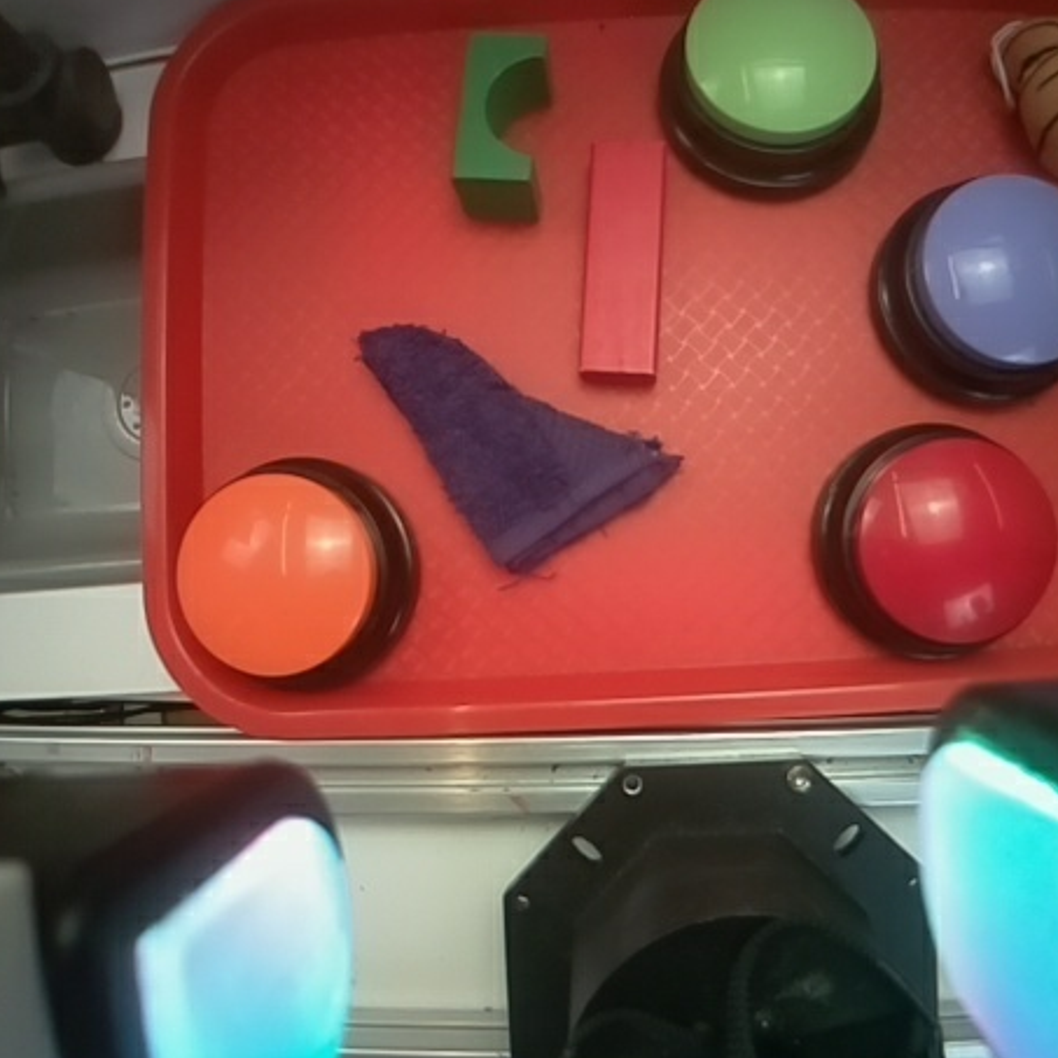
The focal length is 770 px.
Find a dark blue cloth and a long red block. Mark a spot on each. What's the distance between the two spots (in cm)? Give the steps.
Dark blue cloth: at (503, 444), depth ≈ 28.5 cm
Long red block: at (622, 265), depth ≈ 28.5 cm
Offset across the image ≈ 8.0 cm
Depth offset = 28.5 - 28.5 = 0.0 cm
Total distance = √(offset across the image² + depth offset²) = √(8.0² + 0.0²) = 8.0 cm
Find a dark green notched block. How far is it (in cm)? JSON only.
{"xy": [498, 127], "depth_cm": 29.2}
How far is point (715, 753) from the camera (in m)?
0.285
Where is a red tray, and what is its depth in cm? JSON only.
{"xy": [741, 559], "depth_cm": 29.1}
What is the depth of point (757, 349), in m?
0.296
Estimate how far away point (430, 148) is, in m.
0.304
